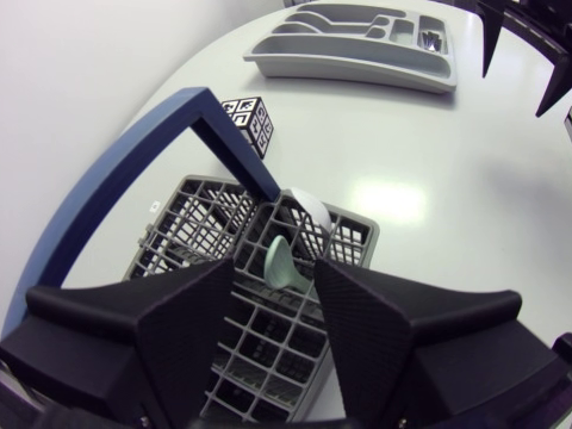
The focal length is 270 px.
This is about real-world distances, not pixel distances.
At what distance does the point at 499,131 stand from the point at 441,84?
108 mm

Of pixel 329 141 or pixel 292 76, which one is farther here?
pixel 292 76

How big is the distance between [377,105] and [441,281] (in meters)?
0.256

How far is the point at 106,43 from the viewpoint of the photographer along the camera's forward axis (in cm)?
41.7

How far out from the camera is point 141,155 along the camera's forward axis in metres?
0.077

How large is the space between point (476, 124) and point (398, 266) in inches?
9.26

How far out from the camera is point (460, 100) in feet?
1.042

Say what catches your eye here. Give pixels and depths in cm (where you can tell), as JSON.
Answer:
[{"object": "white utensil", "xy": [316, 206], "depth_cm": 14.4}, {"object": "pale green utensil", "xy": [284, 265]}, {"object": "blue handle", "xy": [161, 142], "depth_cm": 8.3}, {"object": "basket", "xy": [201, 215]}]

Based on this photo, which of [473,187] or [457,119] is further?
[457,119]

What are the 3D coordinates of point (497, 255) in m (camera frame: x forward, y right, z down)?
(0.211, 0.215, 0.046)

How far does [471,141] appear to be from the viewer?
0.922ft

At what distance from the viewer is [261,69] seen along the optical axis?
43.6 centimetres

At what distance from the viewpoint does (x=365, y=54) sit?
1.283ft

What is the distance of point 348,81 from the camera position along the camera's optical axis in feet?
1.290

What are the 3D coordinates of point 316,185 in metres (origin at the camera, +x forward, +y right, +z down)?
(0.311, 0.035, -0.034)

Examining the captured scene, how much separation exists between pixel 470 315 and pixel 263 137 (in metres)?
0.337

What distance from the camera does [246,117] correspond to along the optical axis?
313 millimetres
